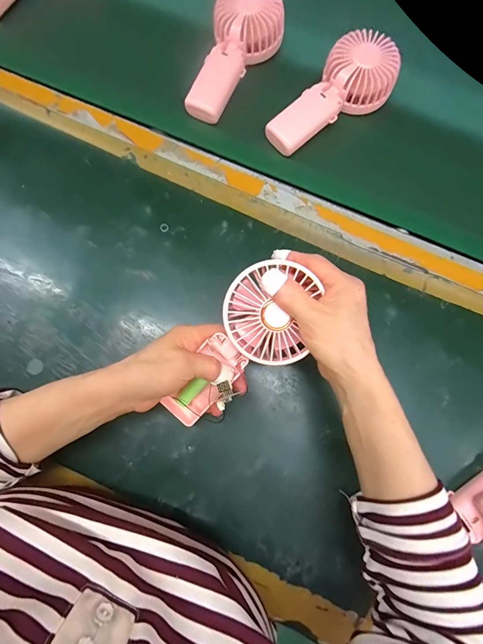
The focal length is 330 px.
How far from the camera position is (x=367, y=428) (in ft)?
0.814

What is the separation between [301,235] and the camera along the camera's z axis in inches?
15.04

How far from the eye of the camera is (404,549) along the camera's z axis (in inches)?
9.30

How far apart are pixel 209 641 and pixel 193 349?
193 mm

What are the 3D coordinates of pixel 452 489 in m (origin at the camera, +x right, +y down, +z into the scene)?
(0.223, 0.177, 0.347)

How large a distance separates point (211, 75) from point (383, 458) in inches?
17.76

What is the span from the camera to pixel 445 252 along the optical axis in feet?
1.265

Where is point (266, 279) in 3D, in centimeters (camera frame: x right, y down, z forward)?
(1.9, -3.3, 25.3)

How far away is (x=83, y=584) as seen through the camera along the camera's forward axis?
203 mm

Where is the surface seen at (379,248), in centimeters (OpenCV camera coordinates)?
(16.0, -8.5, 38.0)

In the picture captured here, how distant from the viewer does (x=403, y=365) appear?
365mm

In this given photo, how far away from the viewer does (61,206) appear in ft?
1.270

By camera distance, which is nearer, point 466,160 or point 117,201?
point 117,201

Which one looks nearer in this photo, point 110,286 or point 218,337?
point 218,337

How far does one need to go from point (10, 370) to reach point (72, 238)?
0.161m

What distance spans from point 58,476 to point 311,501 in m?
0.258

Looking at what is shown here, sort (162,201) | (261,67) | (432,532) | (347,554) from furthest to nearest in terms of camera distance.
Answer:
(261,67), (162,201), (347,554), (432,532)

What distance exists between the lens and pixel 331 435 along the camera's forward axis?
0.348 meters

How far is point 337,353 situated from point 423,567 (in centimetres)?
15.9

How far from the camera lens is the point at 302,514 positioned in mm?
338

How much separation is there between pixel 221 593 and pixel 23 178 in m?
0.464

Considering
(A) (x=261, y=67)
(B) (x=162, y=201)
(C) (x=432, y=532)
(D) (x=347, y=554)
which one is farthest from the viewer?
(A) (x=261, y=67)

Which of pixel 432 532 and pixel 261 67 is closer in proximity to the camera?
pixel 432 532
